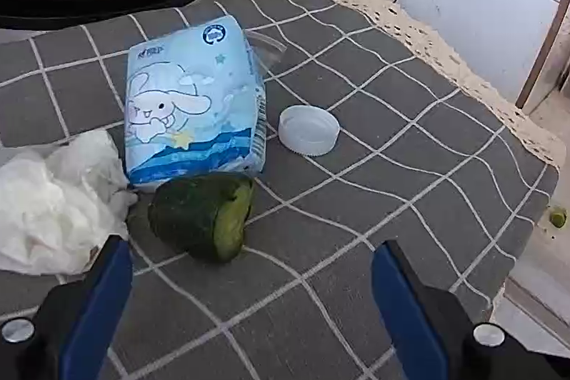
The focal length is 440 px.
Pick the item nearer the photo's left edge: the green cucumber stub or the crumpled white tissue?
the crumpled white tissue
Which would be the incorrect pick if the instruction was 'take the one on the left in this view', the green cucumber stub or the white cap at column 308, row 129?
the white cap
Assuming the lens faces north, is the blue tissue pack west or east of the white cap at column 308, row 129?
west
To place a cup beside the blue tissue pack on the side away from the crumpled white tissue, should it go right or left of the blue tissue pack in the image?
right
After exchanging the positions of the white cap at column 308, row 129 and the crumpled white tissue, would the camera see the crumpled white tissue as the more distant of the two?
yes
